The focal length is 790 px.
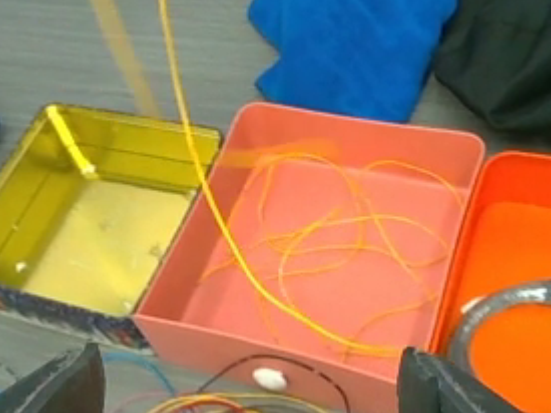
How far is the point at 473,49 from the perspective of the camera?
1.940ft

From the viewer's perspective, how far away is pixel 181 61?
733 millimetres

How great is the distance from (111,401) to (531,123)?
0.347 meters

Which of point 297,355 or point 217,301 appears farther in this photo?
point 217,301

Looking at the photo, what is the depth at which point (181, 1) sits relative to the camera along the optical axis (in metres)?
0.787

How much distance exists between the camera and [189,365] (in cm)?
52.7

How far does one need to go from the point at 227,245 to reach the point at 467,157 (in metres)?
0.185

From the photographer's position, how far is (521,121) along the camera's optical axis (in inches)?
21.69

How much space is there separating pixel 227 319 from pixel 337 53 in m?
0.239

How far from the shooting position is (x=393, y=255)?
561 millimetres

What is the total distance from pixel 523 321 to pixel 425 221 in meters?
0.105

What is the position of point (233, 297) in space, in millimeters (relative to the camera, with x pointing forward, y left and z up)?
(564, 31, -66)

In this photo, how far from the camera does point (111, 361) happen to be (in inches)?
21.65

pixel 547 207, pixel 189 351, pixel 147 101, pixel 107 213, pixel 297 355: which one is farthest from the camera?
pixel 147 101

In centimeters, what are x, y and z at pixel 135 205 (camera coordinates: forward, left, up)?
(63.8, 11.4, 0.0)

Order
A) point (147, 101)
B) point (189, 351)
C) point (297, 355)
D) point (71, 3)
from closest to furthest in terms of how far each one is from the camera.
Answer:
point (297, 355) → point (189, 351) → point (147, 101) → point (71, 3)

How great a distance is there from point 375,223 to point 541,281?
0.414ft

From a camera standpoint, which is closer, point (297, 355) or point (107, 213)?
point (297, 355)

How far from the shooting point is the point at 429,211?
1.902 feet

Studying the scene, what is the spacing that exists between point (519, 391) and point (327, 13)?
0.340 metres

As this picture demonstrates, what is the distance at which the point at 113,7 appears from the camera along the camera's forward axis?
2.623ft

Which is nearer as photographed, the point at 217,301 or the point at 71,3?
the point at 217,301

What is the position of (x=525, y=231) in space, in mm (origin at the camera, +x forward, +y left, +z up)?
(552, -175, -18)
